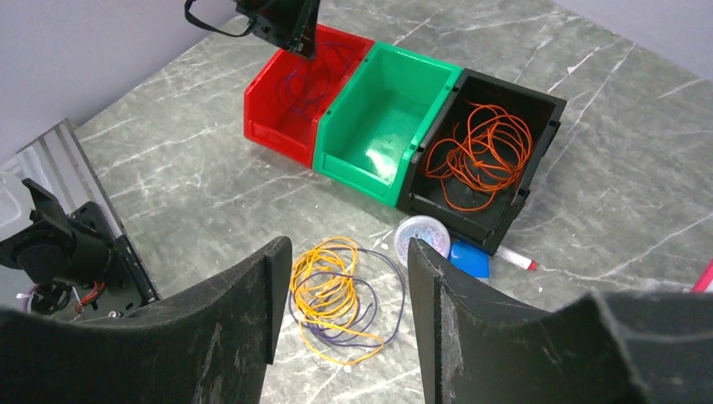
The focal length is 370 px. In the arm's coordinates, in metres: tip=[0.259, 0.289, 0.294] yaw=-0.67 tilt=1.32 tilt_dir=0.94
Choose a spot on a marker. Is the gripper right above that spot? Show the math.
Marker: at (517, 260)
Going straight down, the gripper lands at: (398, 327)
Offset right in the image ≈ 0.135 m
Offset up in the image ≈ 0.066 m
Image right, in the arm's axes = (cos(yaw), sin(yaw)) = (cos(-0.67), sin(-0.67)) = (0.784, -0.621)
Image up, in the arm's axes = (-sin(yaw), cos(yaw)) = (0.621, 0.784)
Move = offset right * image right + offset up * image up = 0.135 * (0.784, -0.621) + 0.066 * (0.621, 0.784) = (0.147, -0.032) m
Goal = tip + move = (0.259, 0.289) + (0.147, -0.032) = (0.406, 0.257) m
Distance to move = sqrt(0.147^2 + (-0.032)^2) = 0.150 m
Lined up (within 0.02 m)? 0.150 >= 0.02, so no
